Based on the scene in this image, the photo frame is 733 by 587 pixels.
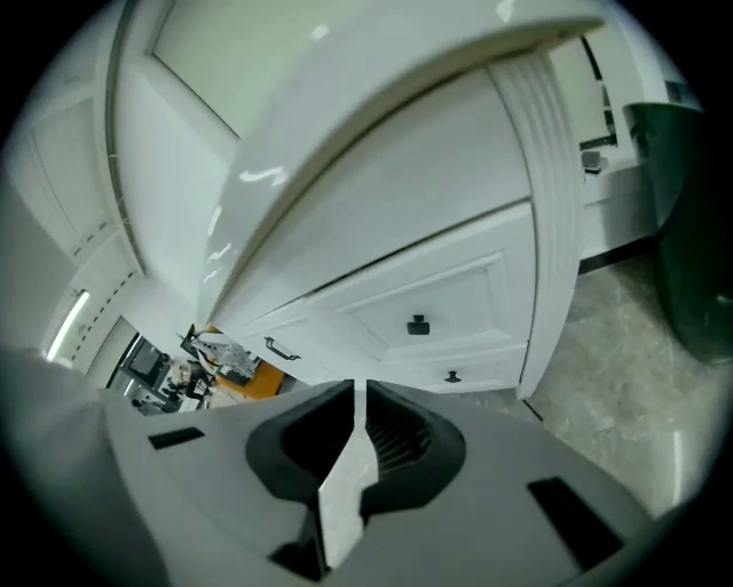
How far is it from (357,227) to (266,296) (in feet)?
0.71

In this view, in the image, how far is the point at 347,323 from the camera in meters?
0.28

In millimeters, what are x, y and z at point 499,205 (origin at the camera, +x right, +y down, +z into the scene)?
(100, -66, 99)

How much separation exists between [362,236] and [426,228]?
0.06m

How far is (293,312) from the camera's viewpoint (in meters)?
0.29

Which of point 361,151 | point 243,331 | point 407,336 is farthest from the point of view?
point 243,331

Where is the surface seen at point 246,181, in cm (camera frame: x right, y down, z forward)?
(-8.2, -8.1, 9.5)

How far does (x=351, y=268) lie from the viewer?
18.2 centimetres

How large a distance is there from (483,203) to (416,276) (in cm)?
9.0

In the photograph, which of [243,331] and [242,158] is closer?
[242,158]

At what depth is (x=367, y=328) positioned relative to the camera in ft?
0.92

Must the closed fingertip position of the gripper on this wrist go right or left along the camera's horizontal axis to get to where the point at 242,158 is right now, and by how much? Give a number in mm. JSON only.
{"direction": "left", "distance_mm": 72}

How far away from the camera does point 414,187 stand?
0.11 m

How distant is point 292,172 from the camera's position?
89mm

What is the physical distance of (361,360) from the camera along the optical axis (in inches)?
15.27

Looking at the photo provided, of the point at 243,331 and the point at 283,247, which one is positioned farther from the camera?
the point at 243,331

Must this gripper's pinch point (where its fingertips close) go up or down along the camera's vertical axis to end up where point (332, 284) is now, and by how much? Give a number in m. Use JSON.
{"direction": "up", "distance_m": 0.067}

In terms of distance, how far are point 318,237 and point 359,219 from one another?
0.150 ft

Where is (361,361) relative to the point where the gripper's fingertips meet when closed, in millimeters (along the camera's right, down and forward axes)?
(3, 102, 288)

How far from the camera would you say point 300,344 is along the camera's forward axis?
0.41m

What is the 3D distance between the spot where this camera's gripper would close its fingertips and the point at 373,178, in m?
0.14

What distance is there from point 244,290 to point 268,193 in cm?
23.7

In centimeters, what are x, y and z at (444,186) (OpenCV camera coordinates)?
(5.6, -7.5, 10.0)

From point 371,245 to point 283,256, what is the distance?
4.16 inches

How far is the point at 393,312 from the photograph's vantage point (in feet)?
0.76

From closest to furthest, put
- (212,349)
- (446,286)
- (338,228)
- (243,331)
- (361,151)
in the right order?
(361,151)
(338,228)
(446,286)
(243,331)
(212,349)

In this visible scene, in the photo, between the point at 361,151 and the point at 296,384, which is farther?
the point at 296,384
